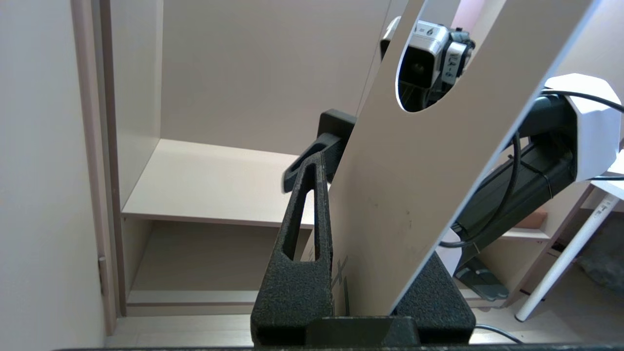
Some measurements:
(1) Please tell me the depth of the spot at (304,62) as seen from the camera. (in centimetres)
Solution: approximately 114.2 cm
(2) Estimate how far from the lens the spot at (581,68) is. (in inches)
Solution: approximately 44.0 in
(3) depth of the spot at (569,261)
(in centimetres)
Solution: approximately 113.5 cm
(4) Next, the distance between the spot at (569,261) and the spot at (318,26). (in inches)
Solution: approximately 48.3 in
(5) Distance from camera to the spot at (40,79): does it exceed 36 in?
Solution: no
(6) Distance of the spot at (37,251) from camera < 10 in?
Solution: no
